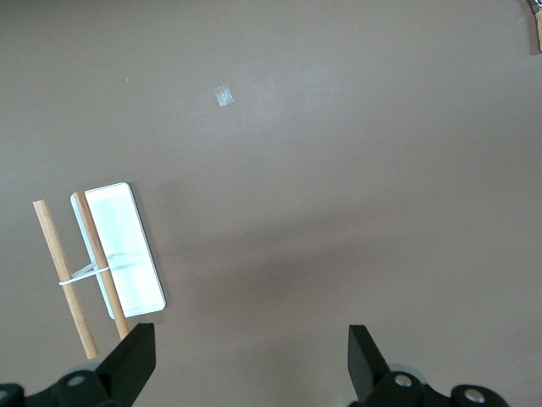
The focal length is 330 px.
What's the distance from my viewpoint to the tray?
Answer:
0.584 m, roughly.
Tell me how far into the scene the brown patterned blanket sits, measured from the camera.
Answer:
I can't tell, because I don't see any brown patterned blanket.
Quick one: depth of the spot at pixel <506, 171>?
Answer:
It's roughly 0.554 m from the lens.
From this vantage point, how far off is the spot at pixel <153, 171>?
Answer:
It's about 0.564 m away.
